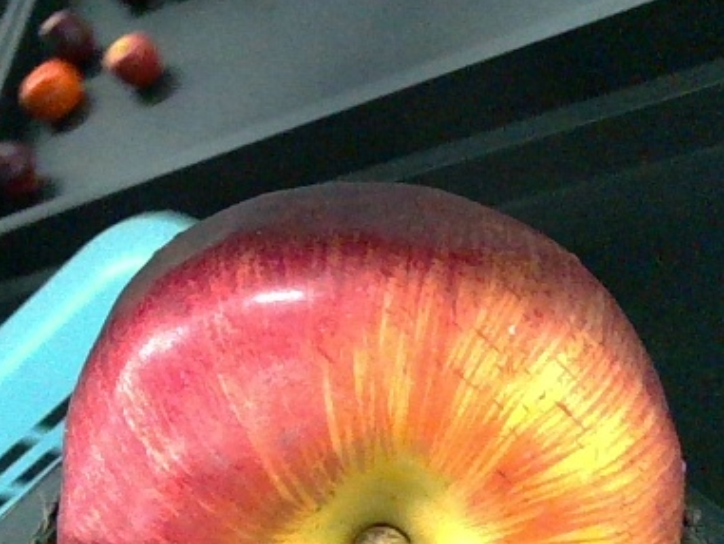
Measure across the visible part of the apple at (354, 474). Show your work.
Physical size ≈ 6.2 cm
Edge pixels: (63, 474), (685, 474)
Apparent size = 685 − 63 = 622 px
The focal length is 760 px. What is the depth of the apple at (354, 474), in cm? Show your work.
Distance = focal length × physical size / apparent size = 760 × 6.2 / 622 = 7.6 cm
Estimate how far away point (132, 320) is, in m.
0.074
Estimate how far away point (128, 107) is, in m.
1.034
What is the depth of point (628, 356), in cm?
7.3
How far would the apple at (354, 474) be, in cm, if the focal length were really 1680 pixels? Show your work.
Distance = focal length × physical size / apparent size = 1680 × 6.2 / 622 = 16.7 cm
